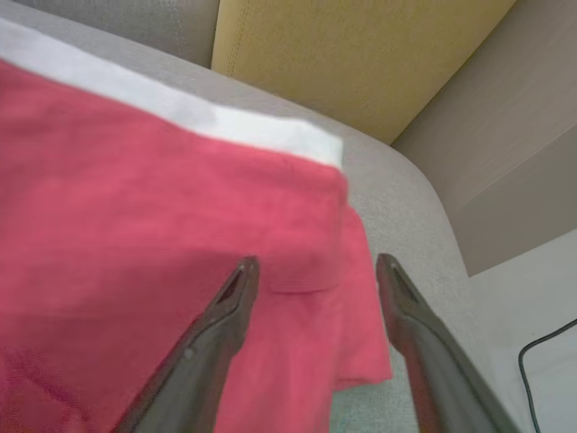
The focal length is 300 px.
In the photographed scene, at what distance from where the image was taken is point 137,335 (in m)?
0.134

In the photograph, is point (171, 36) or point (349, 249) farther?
point (171, 36)

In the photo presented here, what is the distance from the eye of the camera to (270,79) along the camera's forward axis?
396mm

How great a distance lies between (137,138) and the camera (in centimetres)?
21.2

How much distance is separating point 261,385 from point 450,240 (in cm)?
28.3

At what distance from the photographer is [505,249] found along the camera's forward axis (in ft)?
1.556

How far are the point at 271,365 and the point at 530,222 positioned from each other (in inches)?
17.67

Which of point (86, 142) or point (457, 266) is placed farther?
point (457, 266)

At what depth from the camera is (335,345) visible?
0.159 metres

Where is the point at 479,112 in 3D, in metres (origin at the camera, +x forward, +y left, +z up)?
(0.373, -0.248, 0.136)

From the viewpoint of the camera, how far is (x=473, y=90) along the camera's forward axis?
0.385 metres

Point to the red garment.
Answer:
[108,240]

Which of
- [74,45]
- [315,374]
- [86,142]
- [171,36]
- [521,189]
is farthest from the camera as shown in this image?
[171,36]

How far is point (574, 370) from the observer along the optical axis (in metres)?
0.399

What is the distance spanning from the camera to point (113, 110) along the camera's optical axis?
0.220m

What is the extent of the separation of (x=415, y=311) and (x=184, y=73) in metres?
0.312

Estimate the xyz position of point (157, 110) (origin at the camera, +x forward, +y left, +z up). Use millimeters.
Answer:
(240, 99, 80)

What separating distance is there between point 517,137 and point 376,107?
181 millimetres
